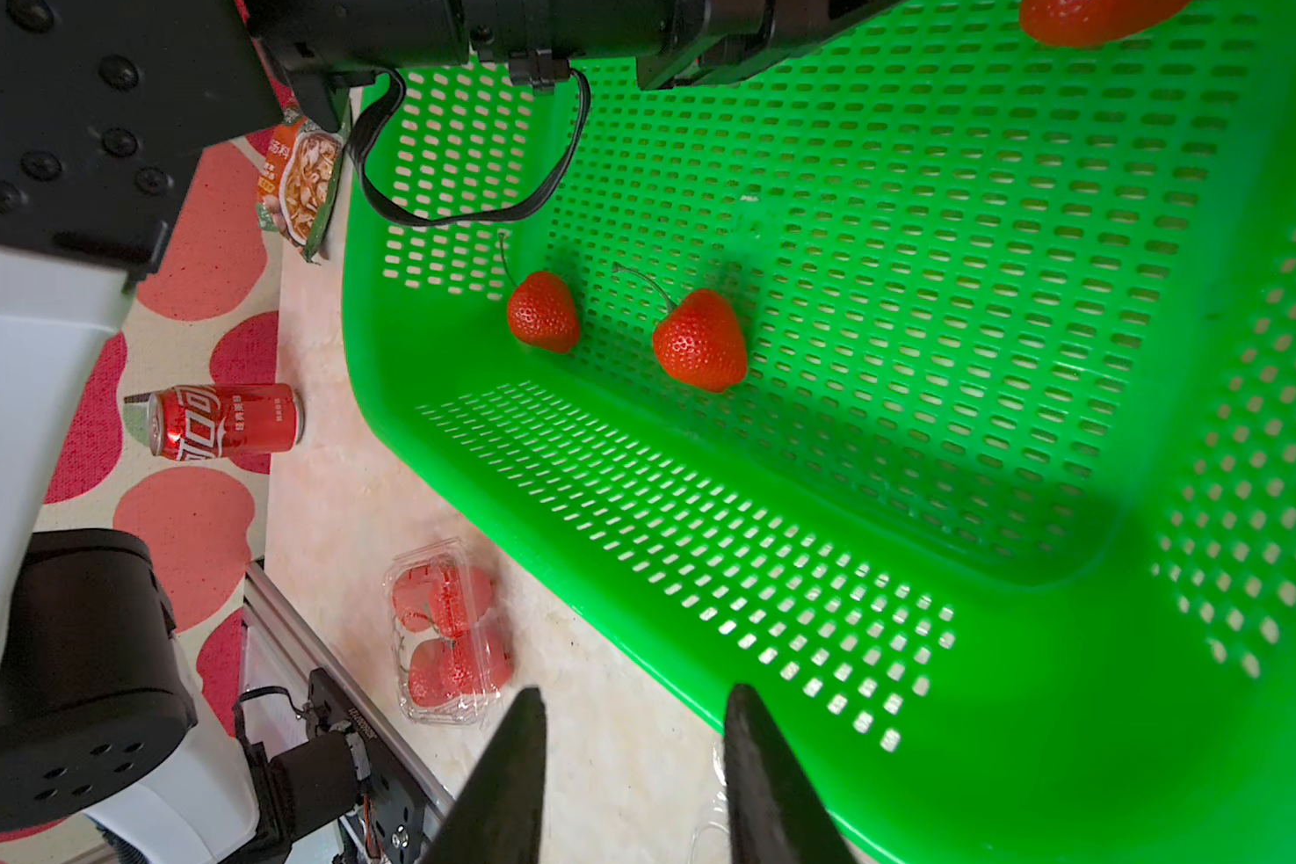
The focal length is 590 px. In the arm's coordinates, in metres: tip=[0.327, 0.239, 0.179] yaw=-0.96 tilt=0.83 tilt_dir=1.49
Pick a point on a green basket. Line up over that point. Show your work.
Green basket: pixel (1060, 523)
Where the gripper would land: (899, 557)
Offset right in the image ≈ 0.045 m
Offset up in the image ≈ 0.015 m
Image right, in the arm's axes = (cos(yaw), sin(yaw)) = (cos(-0.96), sin(-0.96)) = (0.574, -0.819)
Image up, in the arm's axes = (-sin(yaw), cos(yaw)) = (0.819, 0.574)
Move = offset right · image right + offset up · image up = 0.045 · (0.574, -0.819) + 0.015 · (0.819, 0.574) = (0.038, -0.028) m
Target = tip + move = (0.327, 0.239) + (0.038, -0.028) = (0.365, 0.211) m
Length of the move = √(0.038² + (-0.028)²) = 0.047 m
Already lined up (within 0.02 m)? 0.047 ≥ 0.02, so no
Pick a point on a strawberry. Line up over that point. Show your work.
Strawberry: pixel (539, 307)
Where the gripper would land: (899, 557)
Offset right in the image ≈ -0.176 m
Offset up in the image ≈ 0.100 m
Image right, in the arm's axes = (cos(yaw), sin(yaw)) = (cos(-0.96), sin(-0.96)) = (0.574, -0.819)
Image up, in the arm's axes = (-sin(yaw), cos(yaw)) = (0.819, 0.574)
Move = offset right · image right + offset up · image up = -0.176 · (0.574, -0.819) + 0.100 · (0.819, 0.574) = (-0.019, 0.202) m
Target = tip + move = (0.327, 0.239) + (-0.019, 0.202) = (0.308, 0.441) m
Length of the move = √((-0.019)² + 0.202²) = 0.203 m
Already lined up (within 0.02 m)? 0.203 ≥ 0.02, so no
